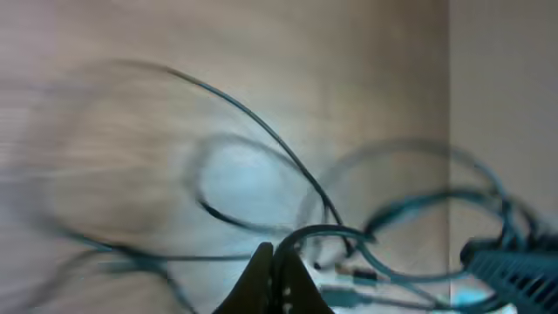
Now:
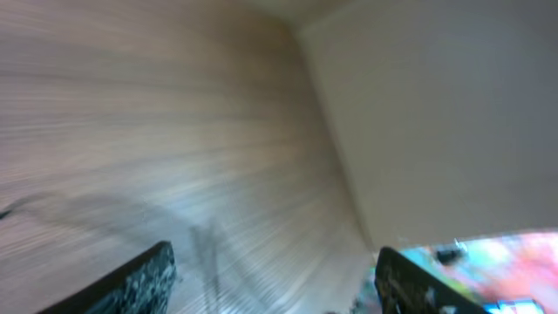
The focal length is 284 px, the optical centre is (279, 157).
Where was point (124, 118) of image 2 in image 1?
[232, 36]
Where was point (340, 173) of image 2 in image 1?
[443, 173]
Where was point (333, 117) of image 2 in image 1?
[455, 104]
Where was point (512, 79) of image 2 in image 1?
out of view
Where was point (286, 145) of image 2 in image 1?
[397, 123]
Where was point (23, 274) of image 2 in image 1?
[84, 198]
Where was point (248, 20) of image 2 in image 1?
out of view
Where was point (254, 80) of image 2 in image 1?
[383, 33]
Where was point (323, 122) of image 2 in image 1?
[442, 108]
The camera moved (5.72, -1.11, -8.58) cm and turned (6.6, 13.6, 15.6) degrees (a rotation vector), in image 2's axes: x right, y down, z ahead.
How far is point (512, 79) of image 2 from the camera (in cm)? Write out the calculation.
In image 1: out of view, so can't triangulate
Estimated depth ≈ 68.7 cm
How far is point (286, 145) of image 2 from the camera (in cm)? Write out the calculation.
In image 1: (397, 123)
Lens distortion: small
Corrected for the turn = (397, 123) rotated by (-6.6, -13.6, -15.6) degrees = (316, 137)
Parallax in x = 316 - 286 = 30 px
Pixels from centre = 316 - 279 = 37 px
Depth = (focal length · move right - pixels from centre · move ahead) / parallax = (284 · 5.72 - 37 · (-8.58)) / 30 = (1624.48 - (-317.46)) / 30 = 1941.94 / 30 = 64.7 cm
